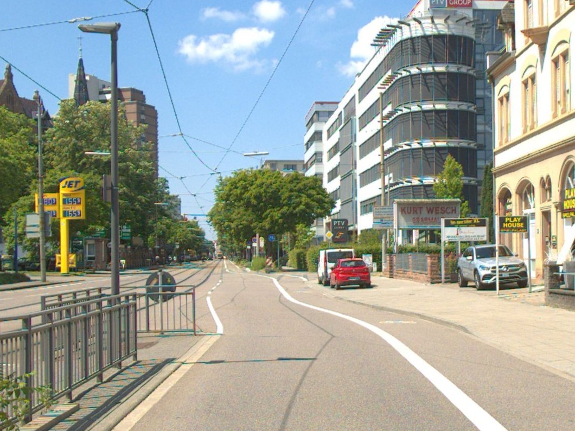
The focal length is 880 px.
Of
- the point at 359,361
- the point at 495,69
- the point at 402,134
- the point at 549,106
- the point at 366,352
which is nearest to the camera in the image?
the point at 359,361

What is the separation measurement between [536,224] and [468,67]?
4561 cm

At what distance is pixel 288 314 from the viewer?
79.3 ft

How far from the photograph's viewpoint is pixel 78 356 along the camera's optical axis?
9.54 m

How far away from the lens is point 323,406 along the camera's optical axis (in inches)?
344

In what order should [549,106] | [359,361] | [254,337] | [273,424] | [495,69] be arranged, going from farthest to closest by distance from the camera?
[495,69] > [549,106] > [254,337] > [359,361] > [273,424]

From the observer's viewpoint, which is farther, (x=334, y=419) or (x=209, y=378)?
(x=209, y=378)

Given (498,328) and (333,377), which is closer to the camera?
(333,377)

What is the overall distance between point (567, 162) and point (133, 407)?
24.5 m

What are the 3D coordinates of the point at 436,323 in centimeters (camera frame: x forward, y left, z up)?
(2079, -358, -246)

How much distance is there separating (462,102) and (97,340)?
69.2m

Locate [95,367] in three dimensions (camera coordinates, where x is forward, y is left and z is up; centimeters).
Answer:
(1032, 224, -170)

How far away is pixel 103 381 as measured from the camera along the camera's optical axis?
10731 mm

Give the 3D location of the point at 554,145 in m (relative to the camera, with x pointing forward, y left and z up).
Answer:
(30.83, -9.50, 2.40)

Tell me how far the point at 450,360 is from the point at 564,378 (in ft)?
7.25

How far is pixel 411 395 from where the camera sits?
9.50 m

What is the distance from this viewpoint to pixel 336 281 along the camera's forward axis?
43188mm

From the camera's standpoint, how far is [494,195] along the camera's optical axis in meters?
40.5

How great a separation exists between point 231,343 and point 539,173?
21.3m

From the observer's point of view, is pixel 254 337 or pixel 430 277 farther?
pixel 430 277

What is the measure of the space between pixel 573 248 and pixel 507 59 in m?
10.3

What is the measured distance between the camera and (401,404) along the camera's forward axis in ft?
29.1

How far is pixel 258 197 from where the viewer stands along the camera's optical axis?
264ft
